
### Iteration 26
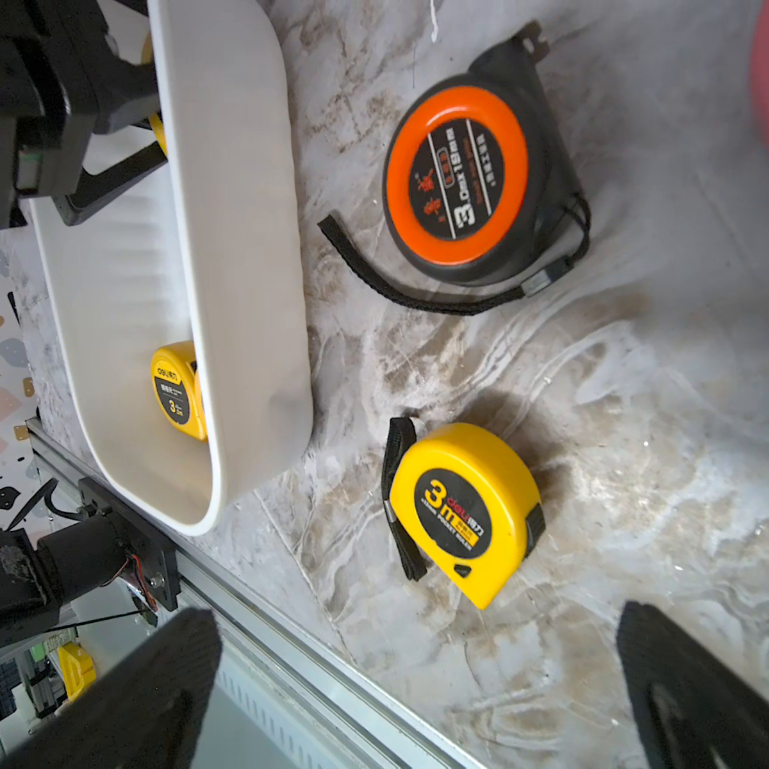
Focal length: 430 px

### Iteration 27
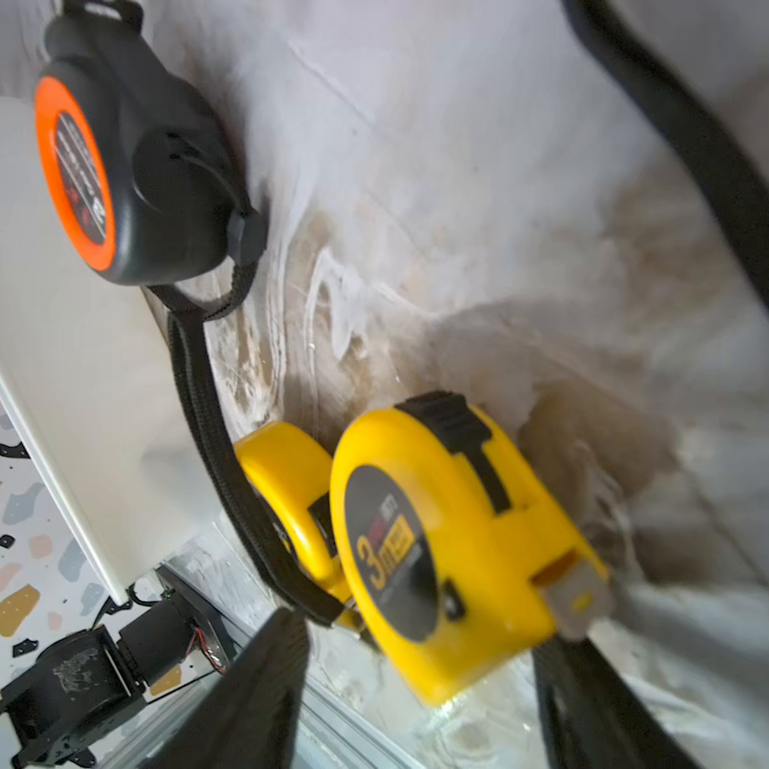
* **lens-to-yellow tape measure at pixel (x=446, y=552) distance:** 2.9 in.
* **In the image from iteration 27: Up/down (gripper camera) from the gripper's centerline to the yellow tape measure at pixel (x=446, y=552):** Up.

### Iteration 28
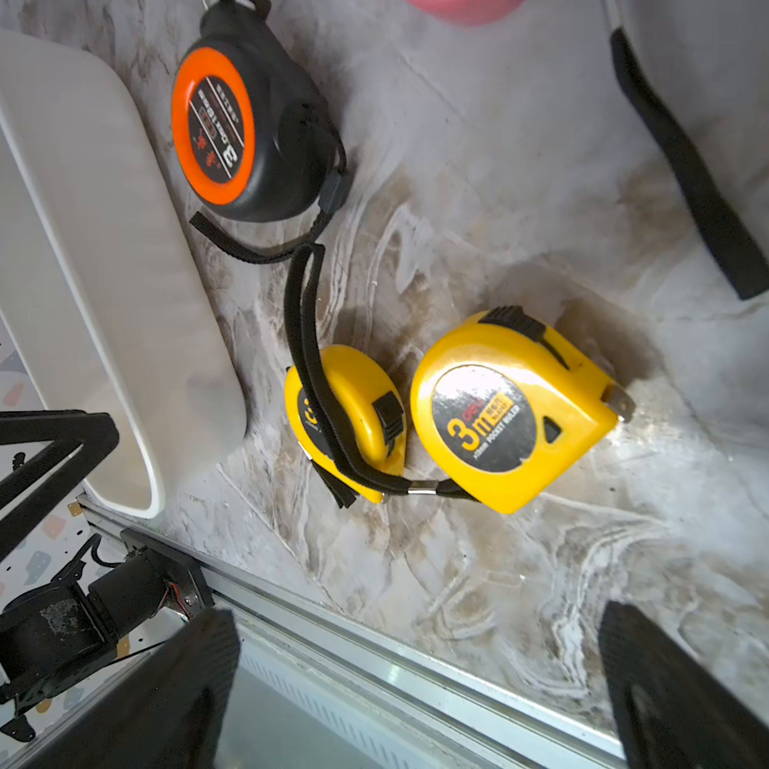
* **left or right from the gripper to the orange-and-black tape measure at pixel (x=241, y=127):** Left.
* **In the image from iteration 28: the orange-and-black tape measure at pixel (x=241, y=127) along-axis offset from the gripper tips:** 3.8 in.
